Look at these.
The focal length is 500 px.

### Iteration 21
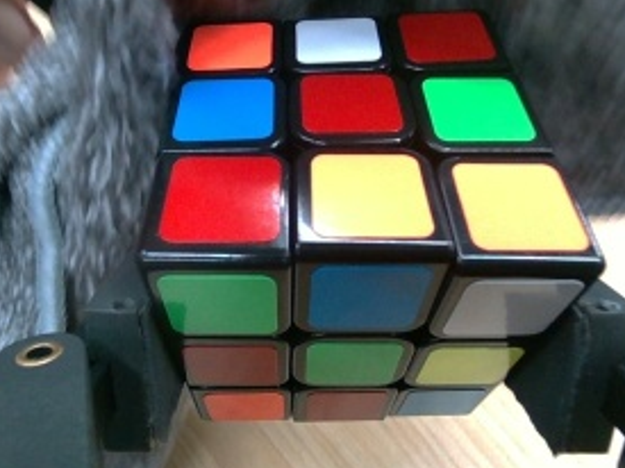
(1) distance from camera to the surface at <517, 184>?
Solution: approximately 75 millimeters
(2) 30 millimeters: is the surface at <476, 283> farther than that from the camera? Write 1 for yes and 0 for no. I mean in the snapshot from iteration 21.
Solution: 1

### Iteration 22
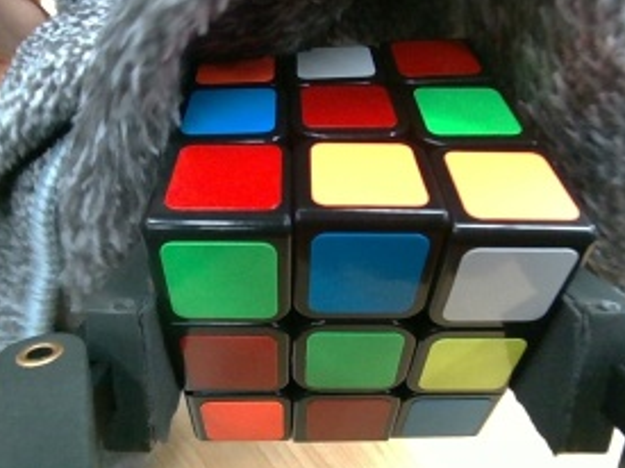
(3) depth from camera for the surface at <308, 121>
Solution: approximately 80 millimeters

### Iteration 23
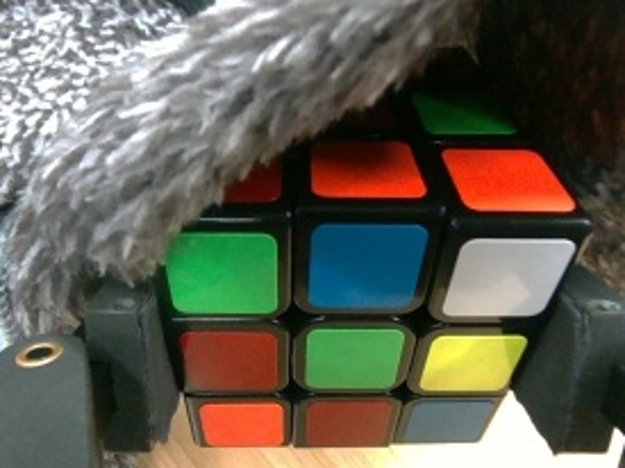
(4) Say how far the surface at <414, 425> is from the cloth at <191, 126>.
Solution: approximately 70 millimeters
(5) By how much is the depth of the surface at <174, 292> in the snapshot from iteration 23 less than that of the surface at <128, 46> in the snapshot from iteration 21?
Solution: 31 millimeters
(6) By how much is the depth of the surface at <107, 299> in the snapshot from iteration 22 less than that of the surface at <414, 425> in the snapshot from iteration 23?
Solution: 26 millimeters
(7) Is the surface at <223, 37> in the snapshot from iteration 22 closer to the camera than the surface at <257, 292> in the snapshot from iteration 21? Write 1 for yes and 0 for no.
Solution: 0
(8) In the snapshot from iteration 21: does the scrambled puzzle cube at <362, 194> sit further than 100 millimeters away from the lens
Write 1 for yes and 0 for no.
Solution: 0
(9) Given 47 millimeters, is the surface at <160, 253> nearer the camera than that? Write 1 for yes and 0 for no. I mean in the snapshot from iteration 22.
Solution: 0
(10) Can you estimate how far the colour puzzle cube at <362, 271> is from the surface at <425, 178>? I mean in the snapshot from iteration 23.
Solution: approximately 17 millimeters
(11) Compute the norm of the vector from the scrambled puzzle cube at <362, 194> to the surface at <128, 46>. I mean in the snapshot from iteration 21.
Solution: approximately 68 millimeters
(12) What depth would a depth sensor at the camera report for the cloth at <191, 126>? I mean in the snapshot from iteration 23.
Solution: approximately 75 millimeters
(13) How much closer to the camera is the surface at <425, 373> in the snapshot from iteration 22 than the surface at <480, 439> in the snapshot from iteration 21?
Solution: 104 millimeters
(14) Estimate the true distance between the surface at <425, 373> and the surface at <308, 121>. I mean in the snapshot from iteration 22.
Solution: approximately 47 millimeters
